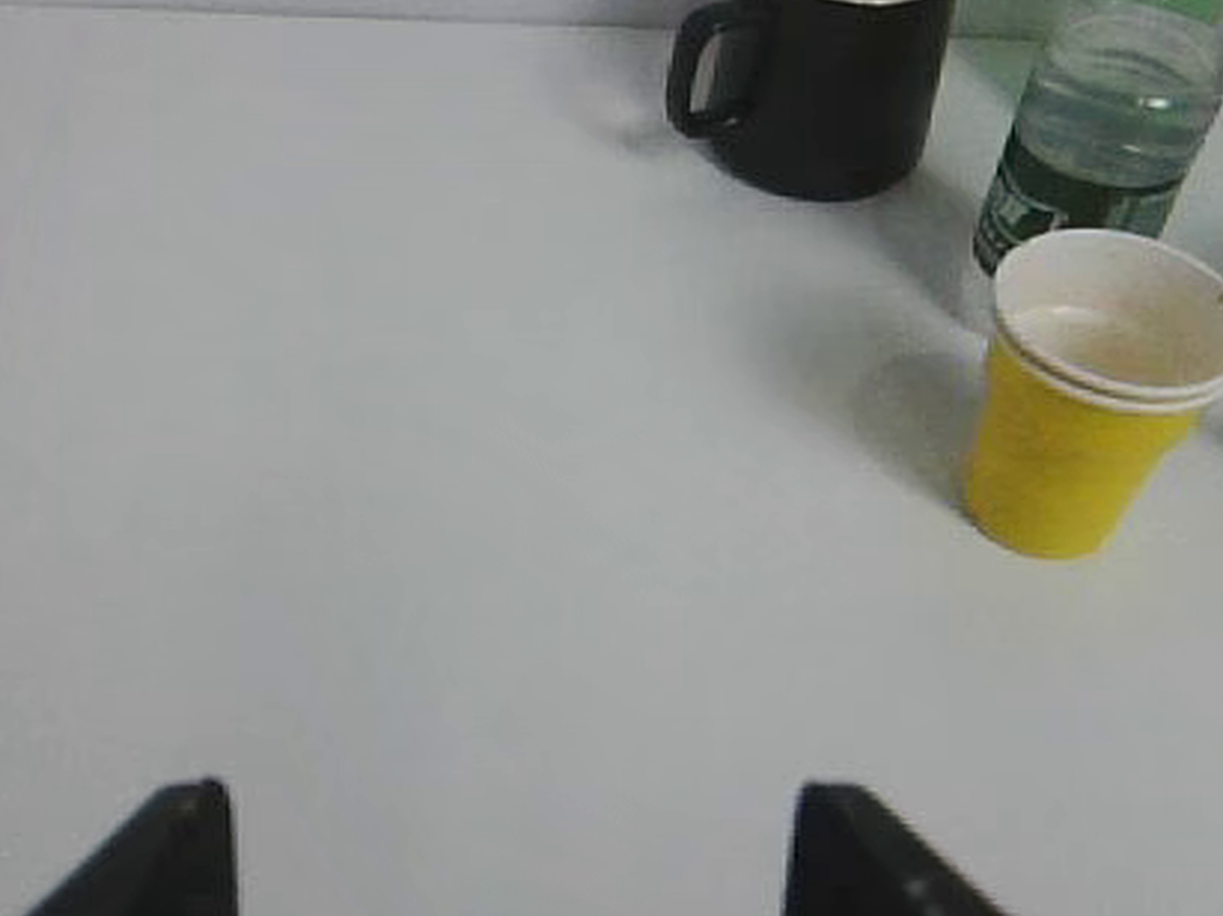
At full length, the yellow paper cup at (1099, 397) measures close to 0.098 m.
